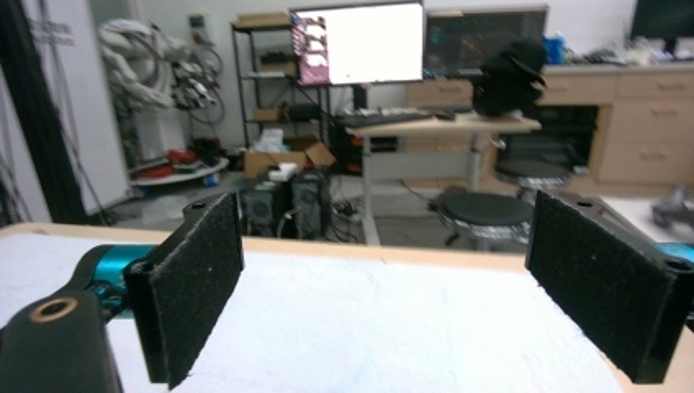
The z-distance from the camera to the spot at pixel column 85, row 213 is 1.37 meters.
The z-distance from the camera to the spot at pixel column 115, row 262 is 0.07 meters.
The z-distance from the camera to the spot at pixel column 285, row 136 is 3.35 meters.
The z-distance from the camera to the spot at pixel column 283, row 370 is 0.29 meters.
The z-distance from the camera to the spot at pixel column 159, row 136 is 2.89 meters.
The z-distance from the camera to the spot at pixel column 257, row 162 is 2.75 meters.
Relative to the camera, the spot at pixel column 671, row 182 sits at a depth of 2.41 meters.
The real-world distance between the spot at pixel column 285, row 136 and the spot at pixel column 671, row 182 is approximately 2.98 meters.
